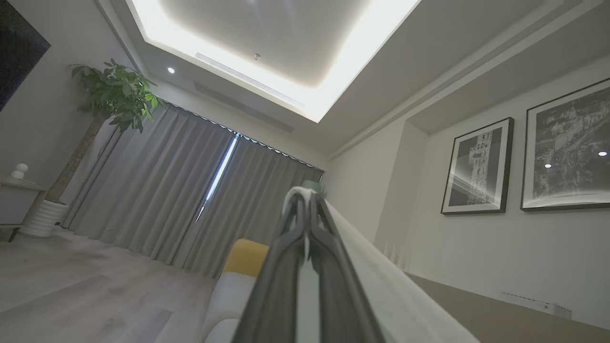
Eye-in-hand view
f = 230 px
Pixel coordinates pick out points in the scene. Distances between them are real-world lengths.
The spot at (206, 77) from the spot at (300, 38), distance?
147.8cm

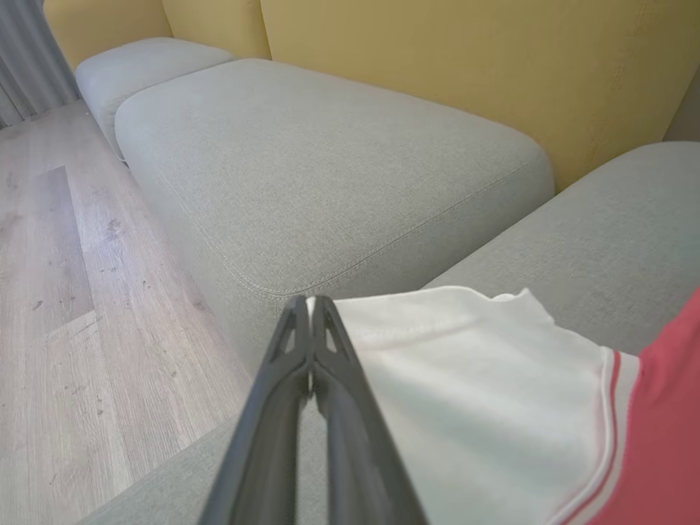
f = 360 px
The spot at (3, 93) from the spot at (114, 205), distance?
204.3cm

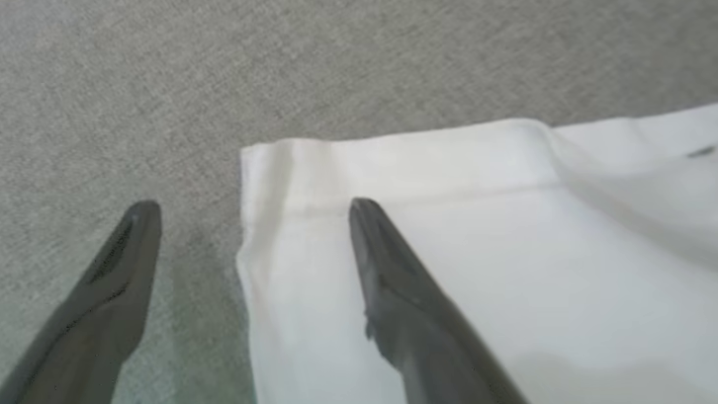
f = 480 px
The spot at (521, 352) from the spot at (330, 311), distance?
4.0cm

